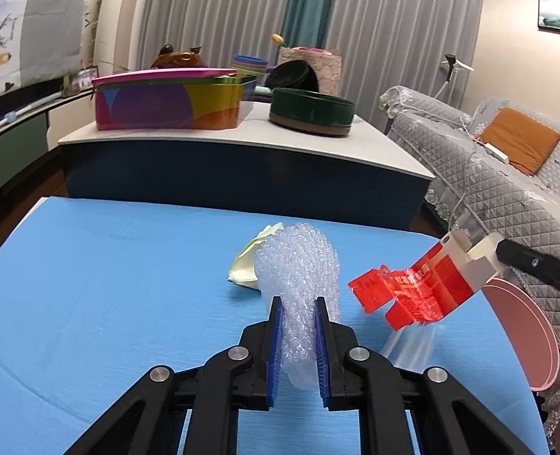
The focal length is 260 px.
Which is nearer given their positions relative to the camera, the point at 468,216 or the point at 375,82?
the point at 468,216

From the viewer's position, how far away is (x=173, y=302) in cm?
21.4

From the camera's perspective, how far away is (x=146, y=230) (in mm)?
289

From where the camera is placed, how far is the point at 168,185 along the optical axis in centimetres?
32.5

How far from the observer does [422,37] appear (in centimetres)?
148.2

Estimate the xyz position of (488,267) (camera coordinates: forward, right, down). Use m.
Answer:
(0.143, 0.155, 0.028)

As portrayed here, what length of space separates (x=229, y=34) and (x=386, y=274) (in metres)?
2.14

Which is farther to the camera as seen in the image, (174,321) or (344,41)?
(344,41)

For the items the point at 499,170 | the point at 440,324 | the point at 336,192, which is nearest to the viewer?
the point at 440,324

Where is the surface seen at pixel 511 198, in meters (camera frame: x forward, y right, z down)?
(0.556, 0.722, -0.106)

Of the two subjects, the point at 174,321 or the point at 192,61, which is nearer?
the point at 174,321

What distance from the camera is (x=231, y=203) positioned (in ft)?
1.12

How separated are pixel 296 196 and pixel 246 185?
0.07 meters

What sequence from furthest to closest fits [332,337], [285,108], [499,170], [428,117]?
[428,117]
[499,170]
[285,108]
[332,337]

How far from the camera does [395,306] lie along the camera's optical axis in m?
0.16

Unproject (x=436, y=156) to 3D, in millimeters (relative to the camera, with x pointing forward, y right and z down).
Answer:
(999, 717, -339)

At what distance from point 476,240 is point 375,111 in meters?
1.61

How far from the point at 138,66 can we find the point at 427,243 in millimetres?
2340

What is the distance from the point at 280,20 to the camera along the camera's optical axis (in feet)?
4.93

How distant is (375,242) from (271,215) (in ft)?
0.48

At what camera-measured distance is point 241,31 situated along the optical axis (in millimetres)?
1557

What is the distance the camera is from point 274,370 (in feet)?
0.22

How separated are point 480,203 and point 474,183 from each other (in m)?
0.09
